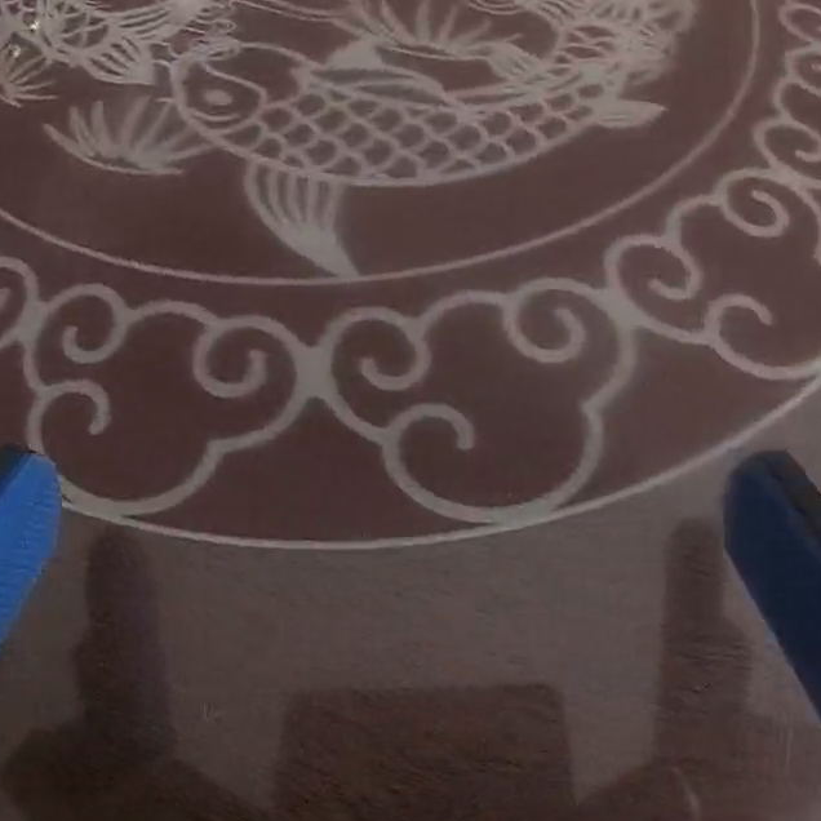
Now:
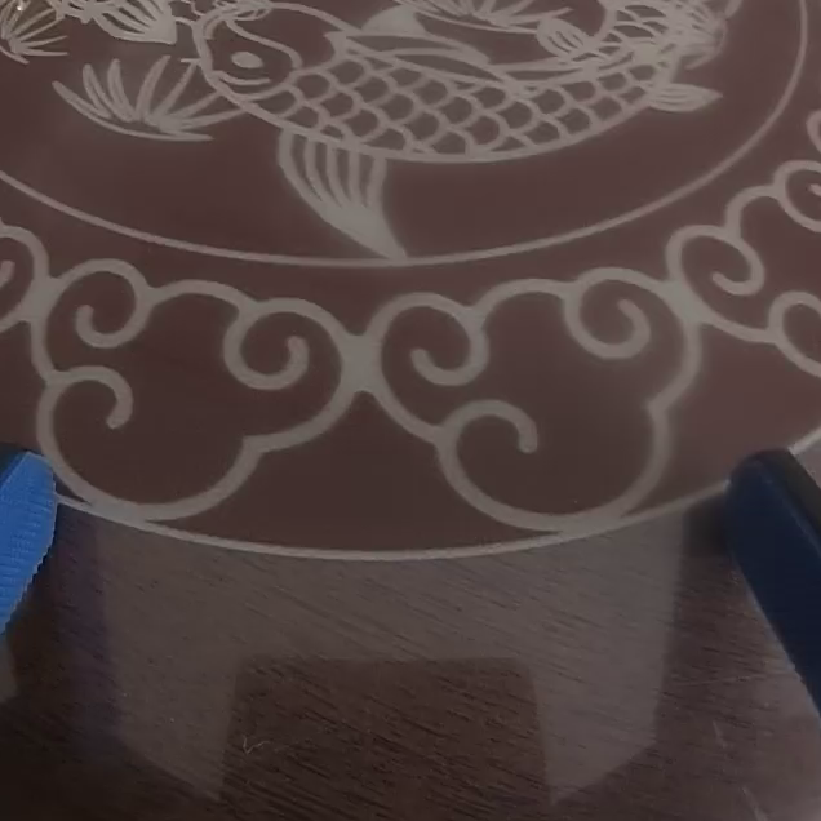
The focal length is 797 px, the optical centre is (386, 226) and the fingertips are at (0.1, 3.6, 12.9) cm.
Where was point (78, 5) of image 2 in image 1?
[66, 51]
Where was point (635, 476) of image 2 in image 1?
[568, 472]
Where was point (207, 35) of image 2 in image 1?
[182, 75]
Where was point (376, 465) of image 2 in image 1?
[325, 462]
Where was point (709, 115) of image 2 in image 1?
[654, 129]
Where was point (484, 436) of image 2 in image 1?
[425, 436]
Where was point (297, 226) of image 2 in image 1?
[259, 249]
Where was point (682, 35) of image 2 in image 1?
[631, 53]
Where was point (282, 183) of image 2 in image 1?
[247, 211]
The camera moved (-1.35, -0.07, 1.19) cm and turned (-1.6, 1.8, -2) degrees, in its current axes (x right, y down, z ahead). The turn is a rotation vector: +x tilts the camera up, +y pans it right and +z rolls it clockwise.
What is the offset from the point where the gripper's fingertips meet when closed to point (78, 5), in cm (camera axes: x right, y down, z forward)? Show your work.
Same point in image 1: (66, 51)
Lens distortion: significant, but it mostly cancels in the depth
Without the rotation = (66, 51) rotated by (1.6, -1.8, 2) degrees = (41, 13)
Parallax in x = 41 − 78 = -37 px
Pixels from centre = 41 − 386 = -345 px
Depth = (focal length × move right − pixels from centre × move ahead) ÷ parallax = (797 × (-1.35) − (-345) × 1.19) ÷ (-37) = (-1075.95 − (-410.55)) ÷ (-37) = -665.4 ÷ (-37) = 18.0 cm
Right of the camera ≈ -7.6 cm
Down from the camera ≈ -5.5 cm
From the fingertips = (right, down, depth) − fingertips = (-7.6, -5.5, 18.0) − (0.1, 3.6, 12.9) = (-7.7, -9.1, 5.1) cm
Between the fingers? no
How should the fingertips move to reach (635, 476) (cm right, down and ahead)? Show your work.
Same point in image 1: (568, 472)
Lens distortion: significant, but it mostly cancels in the depth
Without the rotation = (568, 472) rotated by (1.6, -1.8, 2) degrees = (532, 452)
Parallax in x = 532 − 635 = -103 px
Pixels from centre = 532 − 386 = 146 px
Depth = (focal length × move right − pixels from centre × move ahead) ÷ parallax = (797 × (-1.35) − 146 × 1.19) ÷ (-103) = (-1075.95 − 173.74) ÷ (-103) = -1249.69 ÷ (-103) = 12.1 cm
Right of the camera ≈ 4.1 cm
Down from the camera ≈ 4.1 cm
From the fingertips = (right, down, depth) − fingertips = (4.1, 4.1, 12.1) − (0.1, 3.6, 12.9) = (4.0, 0.5, -0.8) cm
Between the fingers? maybe
